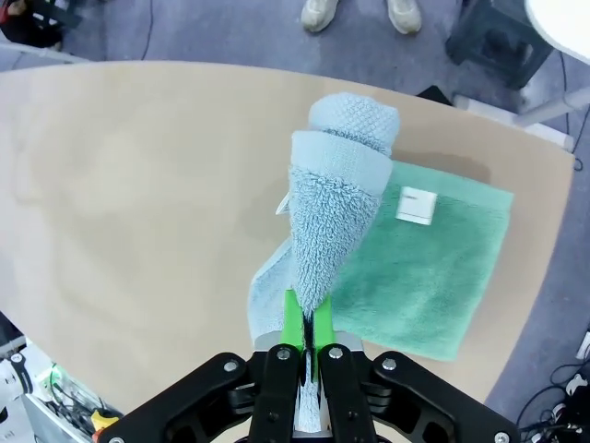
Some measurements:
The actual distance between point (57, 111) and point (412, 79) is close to 111 centimetres.
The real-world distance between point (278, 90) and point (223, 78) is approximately 7 centimetres.
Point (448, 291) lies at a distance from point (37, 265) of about 70 centimetres.
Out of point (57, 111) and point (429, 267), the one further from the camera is point (57, 111).
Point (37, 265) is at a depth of 52 centimetres.
